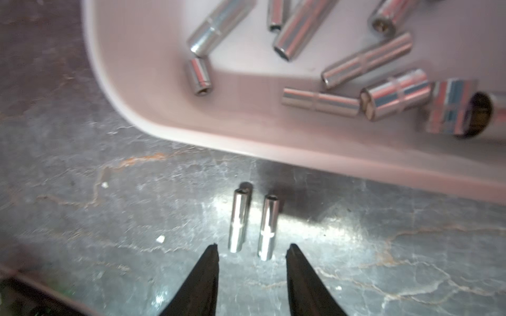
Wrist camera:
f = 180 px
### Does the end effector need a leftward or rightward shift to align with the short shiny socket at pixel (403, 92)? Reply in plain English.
Right.

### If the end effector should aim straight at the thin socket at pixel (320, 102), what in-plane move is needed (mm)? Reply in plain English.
Needs 45 mm to the right and 65 mm up to point at the thin socket at pixel (320, 102).

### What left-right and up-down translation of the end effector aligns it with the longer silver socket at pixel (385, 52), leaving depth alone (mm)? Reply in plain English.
About 78 mm to the right and 92 mm up.

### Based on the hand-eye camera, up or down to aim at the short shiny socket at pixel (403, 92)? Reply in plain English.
In the picture, up.

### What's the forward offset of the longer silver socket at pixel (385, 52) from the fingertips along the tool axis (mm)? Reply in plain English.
Approx. 55 mm.

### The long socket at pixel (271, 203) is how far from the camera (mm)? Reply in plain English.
It's roughly 134 mm from the lens.

